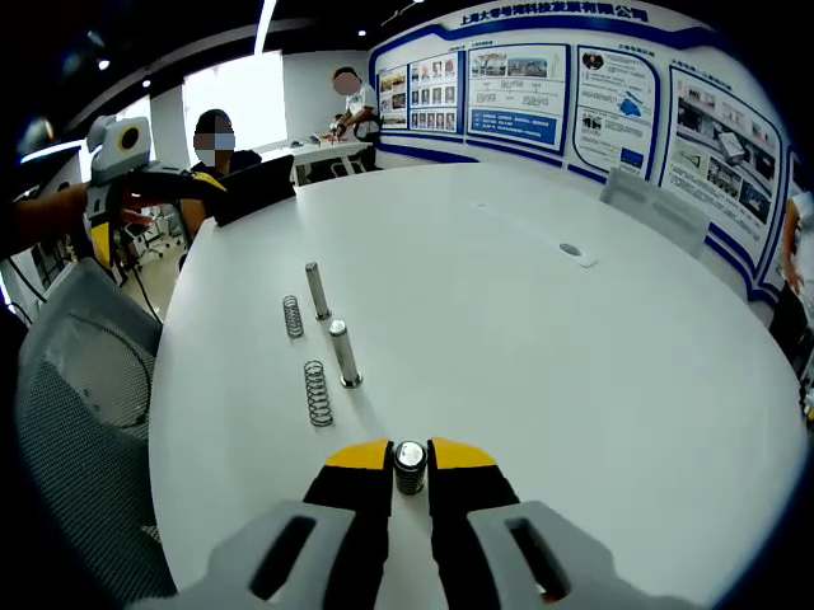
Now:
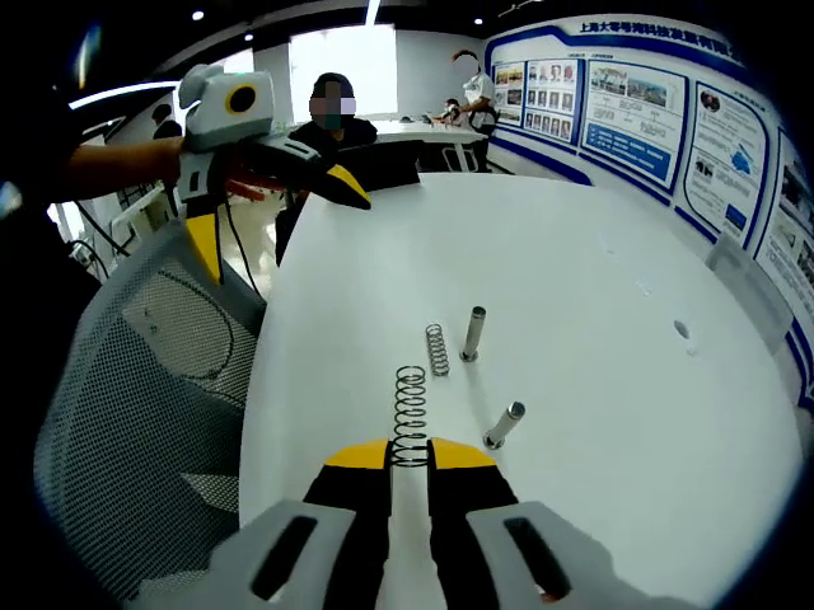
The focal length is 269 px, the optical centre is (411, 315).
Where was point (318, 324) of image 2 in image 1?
[205, 324]
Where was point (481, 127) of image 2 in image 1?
[366, 136]
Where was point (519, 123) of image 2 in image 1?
[405, 126]
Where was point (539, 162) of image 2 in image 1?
[427, 157]
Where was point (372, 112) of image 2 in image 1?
[263, 143]
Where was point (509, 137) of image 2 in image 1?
[396, 141]
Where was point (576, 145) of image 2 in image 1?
[462, 133]
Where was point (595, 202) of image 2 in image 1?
[467, 171]
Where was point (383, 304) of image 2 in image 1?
[256, 293]
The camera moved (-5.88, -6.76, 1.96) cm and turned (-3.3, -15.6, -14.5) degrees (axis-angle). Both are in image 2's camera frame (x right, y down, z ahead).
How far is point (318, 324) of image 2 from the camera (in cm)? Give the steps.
Same point in image 1: (205, 324)
Lens distortion: too large to triangulate
Depth ≈ 28.2 cm
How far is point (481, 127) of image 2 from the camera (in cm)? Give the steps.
Same point in image 1: (366, 136)
Lens distortion: too large to triangulate
Depth ≈ 198.6 cm
